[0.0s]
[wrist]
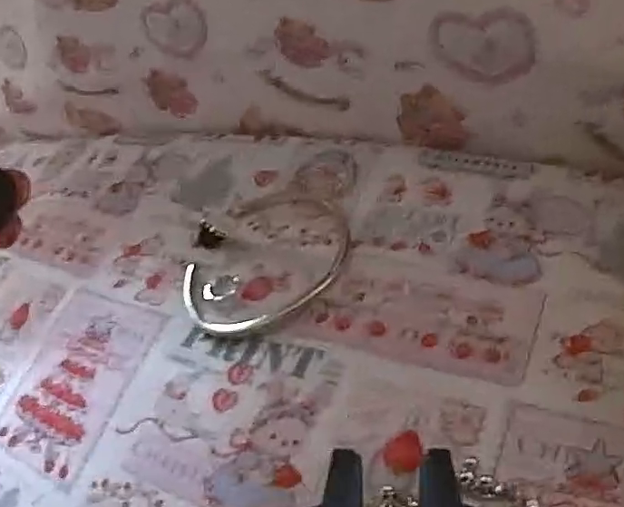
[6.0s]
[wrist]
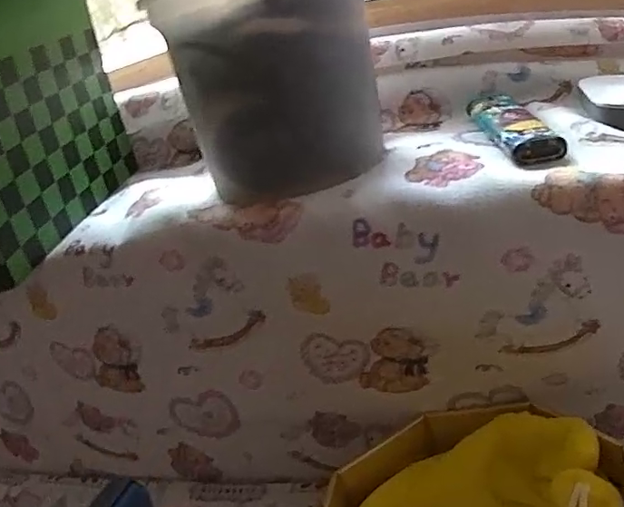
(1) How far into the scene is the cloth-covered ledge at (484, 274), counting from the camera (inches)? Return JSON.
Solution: {"answer_in": 7.4}
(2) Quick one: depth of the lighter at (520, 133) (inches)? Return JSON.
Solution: {"answer_in": 7.8}
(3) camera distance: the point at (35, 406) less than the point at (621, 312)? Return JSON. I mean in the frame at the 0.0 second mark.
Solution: {"answer": false}
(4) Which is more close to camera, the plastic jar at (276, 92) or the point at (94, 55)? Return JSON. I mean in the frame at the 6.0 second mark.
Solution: {"answer": "plastic jar at (276, 92)"}
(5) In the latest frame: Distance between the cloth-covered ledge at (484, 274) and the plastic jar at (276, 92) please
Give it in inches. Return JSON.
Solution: {"answer_in": 4.0}
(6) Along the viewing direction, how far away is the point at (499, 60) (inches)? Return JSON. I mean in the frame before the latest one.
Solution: {"answer_in": 6.8}
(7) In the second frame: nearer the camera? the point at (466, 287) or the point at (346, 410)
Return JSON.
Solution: {"answer": "point at (466, 287)"}
